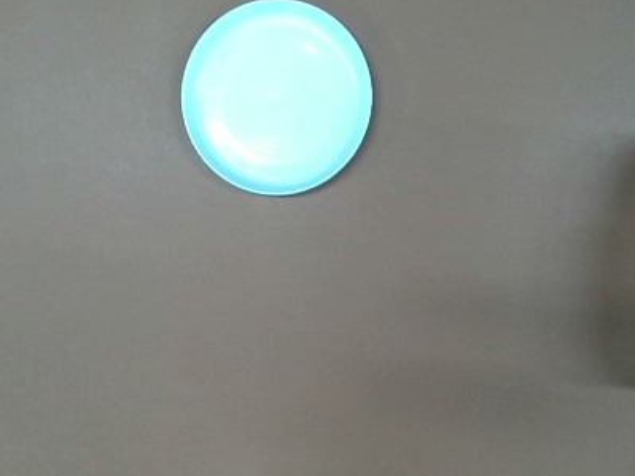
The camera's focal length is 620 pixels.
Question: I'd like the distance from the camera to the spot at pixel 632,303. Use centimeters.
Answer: 62.8

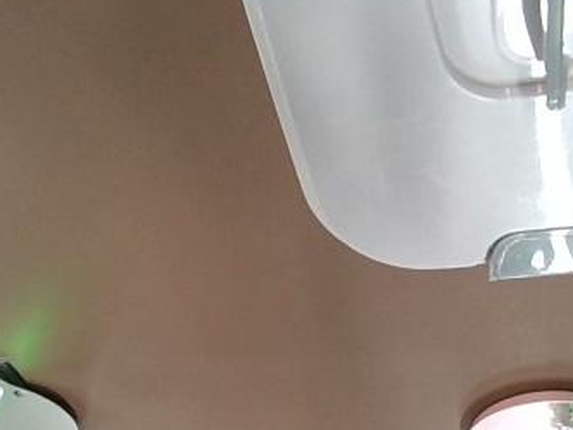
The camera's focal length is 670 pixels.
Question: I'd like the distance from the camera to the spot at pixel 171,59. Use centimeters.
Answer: 46.8

